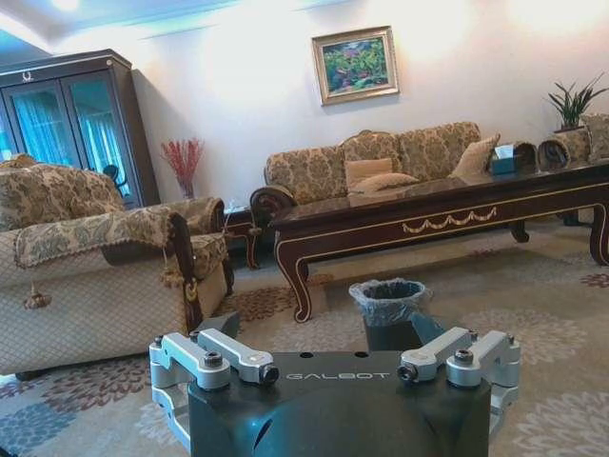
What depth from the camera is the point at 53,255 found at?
1.443 m

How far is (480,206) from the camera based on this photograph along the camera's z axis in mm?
1777

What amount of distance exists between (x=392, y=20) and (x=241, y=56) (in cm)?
154.1

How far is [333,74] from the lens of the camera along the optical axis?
373.9 cm

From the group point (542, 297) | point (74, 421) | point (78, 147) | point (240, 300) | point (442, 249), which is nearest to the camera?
point (74, 421)

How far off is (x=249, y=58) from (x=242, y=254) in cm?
194.8

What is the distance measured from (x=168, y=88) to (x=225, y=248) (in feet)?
7.547

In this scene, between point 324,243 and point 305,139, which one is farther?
point 305,139

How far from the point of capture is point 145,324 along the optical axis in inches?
64.50

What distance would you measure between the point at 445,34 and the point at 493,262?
2.632m

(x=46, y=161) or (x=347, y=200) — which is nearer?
(x=347, y=200)

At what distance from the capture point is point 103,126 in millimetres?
3419

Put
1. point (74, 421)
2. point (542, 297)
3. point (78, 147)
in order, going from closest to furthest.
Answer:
point (74, 421) → point (542, 297) → point (78, 147)

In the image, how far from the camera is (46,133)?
343.6 centimetres

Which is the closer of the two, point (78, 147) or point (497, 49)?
point (78, 147)

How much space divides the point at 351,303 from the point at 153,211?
108.2 centimetres

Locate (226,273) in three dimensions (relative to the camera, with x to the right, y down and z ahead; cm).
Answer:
(-52.7, 26.4, 248.4)

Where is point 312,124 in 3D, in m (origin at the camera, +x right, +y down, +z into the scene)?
(0.061, -1.111, 3.802)

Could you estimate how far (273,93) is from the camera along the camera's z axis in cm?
375.4

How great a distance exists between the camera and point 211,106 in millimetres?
3755

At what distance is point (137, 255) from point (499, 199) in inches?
64.36

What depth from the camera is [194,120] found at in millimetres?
3769

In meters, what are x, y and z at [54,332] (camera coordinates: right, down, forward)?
(-1.106, 0.434, 1.631)
